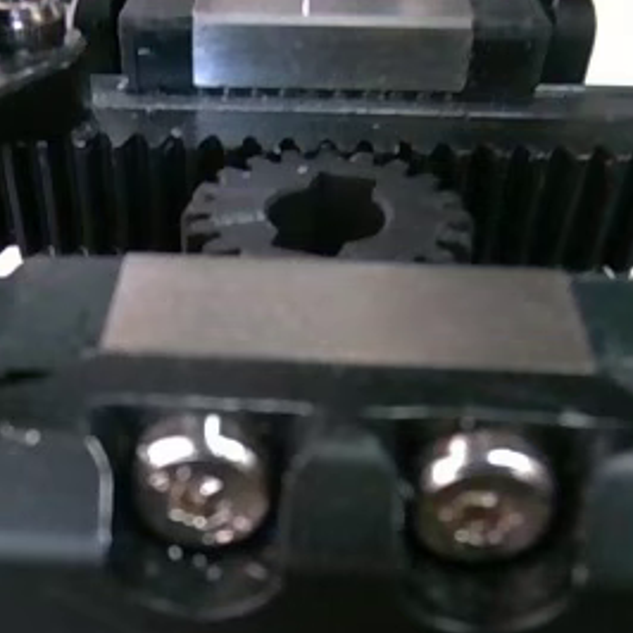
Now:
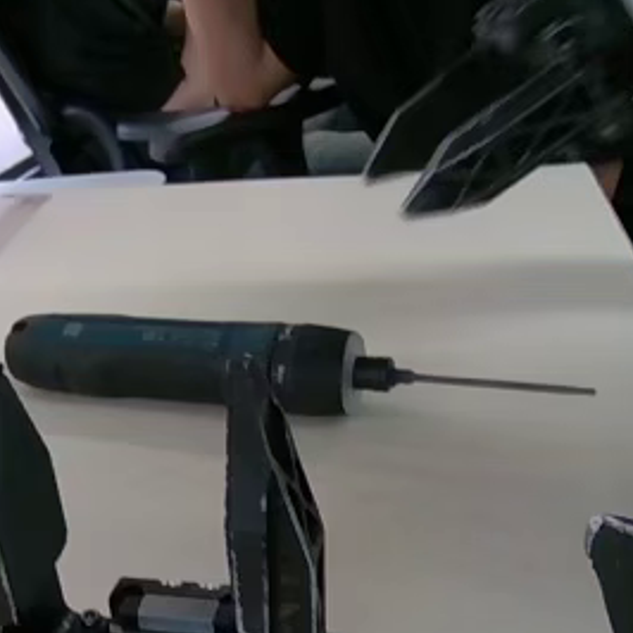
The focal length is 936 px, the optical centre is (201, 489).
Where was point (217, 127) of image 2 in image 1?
out of view
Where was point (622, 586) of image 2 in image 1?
on the gripper
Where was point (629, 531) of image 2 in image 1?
on the gripper
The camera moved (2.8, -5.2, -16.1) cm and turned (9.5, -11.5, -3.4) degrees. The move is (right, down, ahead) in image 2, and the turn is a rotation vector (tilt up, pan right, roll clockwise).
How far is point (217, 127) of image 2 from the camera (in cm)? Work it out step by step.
In image 1: out of view, so can't triangulate
Depth by eye ≈ 113.9 cm
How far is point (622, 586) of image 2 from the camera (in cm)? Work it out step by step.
In image 1: it moves with the camera, so can't triangulate
Depth by eye ≈ 9.3 cm
